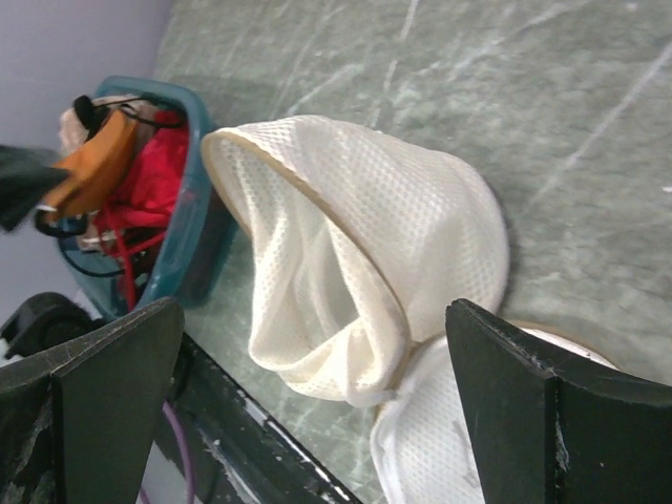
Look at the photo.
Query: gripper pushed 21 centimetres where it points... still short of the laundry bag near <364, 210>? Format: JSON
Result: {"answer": false}
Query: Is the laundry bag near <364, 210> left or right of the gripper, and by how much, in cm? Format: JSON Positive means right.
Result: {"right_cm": 2.3}
